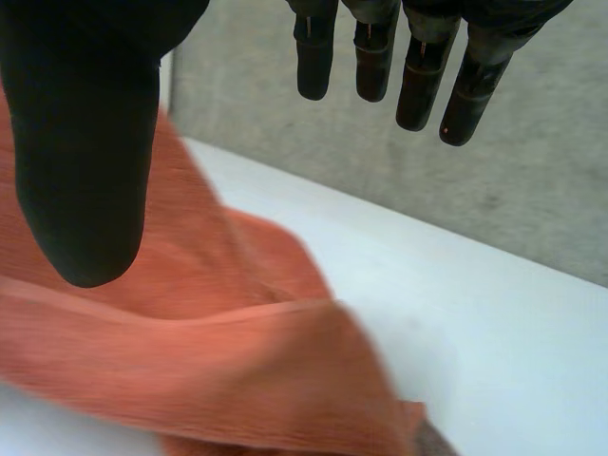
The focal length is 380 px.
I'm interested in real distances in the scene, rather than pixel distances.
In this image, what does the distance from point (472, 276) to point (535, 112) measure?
10.61 inches

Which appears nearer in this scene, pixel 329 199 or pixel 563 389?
pixel 563 389

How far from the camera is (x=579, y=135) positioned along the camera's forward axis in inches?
21.33

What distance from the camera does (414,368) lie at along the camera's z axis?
40.0 cm

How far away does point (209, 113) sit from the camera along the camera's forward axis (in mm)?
902

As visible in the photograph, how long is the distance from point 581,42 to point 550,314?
379 mm

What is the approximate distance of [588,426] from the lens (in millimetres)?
361

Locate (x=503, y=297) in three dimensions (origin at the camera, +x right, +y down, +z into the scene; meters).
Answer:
(0.277, 0.099, 0.506)

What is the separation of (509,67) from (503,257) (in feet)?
0.969

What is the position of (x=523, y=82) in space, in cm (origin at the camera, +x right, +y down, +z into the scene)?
(33.8, -21.6, 56.1)

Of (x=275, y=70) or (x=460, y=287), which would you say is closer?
(x=460, y=287)

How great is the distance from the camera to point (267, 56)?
0.781 metres

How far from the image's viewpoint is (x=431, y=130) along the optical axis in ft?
2.124

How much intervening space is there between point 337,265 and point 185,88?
2.132 ft

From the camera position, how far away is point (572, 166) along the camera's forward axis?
55.5cm

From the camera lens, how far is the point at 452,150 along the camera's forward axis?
63.5 centimetres

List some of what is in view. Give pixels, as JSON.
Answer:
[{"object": "towel", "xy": [191, 352]}]

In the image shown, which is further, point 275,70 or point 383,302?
point 275,70
